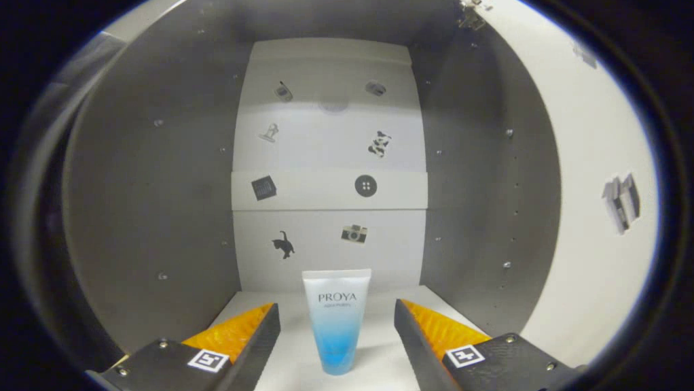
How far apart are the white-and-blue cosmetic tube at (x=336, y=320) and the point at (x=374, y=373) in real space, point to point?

4.0 inches

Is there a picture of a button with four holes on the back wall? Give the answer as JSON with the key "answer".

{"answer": "yes"}

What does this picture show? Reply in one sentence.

A wide-angle view shows a white-and-blue PROYA tube standing between two gripper fingers inside a grey-walled compartment, with small black-and-white pictures on its pale back wall.

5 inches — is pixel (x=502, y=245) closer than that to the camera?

No

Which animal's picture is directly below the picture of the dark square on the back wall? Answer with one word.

Cat

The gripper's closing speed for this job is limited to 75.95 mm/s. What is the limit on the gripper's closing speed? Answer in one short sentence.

The gripper's closing speed is limited to 75.95 mm/s.

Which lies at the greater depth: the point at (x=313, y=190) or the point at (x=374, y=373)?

The point at (x=313, y=190)

